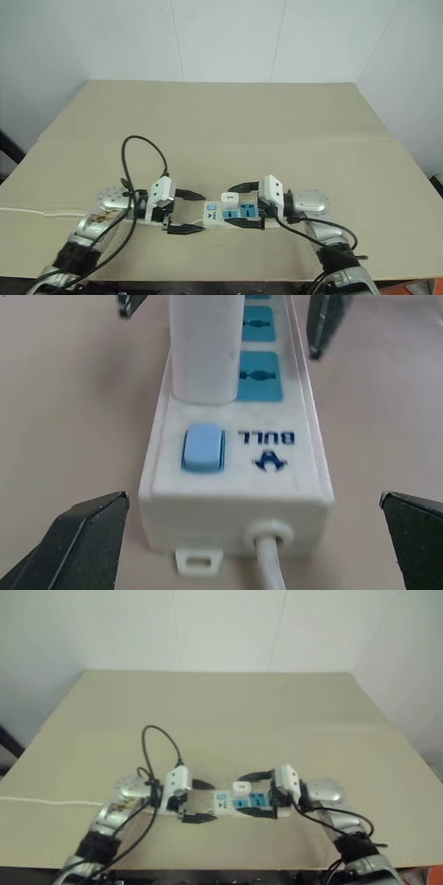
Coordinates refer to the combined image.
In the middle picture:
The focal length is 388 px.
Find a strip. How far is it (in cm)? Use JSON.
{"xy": [237, 451], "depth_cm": 12.3}
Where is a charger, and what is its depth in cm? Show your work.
Pixel: (208, 324)
Edge pixels: (169, 322), (243, 322)
Apparent span = 243 - 169 = 74 px
Real span ~ 2.3 cm
Depth = focal length * real span / apparent span = 388 * 2.3 / 74 = 12.1 cm
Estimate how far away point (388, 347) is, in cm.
22.4
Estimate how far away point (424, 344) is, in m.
0.227
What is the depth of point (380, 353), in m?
0.220
